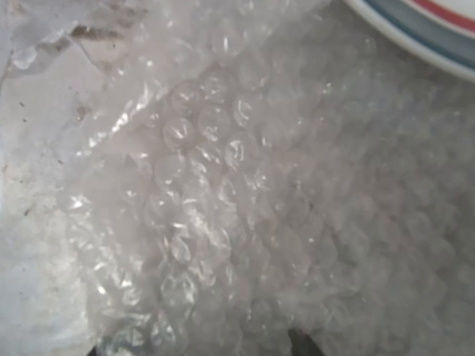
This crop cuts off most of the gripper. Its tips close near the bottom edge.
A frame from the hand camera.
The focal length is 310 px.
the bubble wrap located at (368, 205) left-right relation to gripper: right
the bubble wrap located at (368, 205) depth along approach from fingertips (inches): 0.8
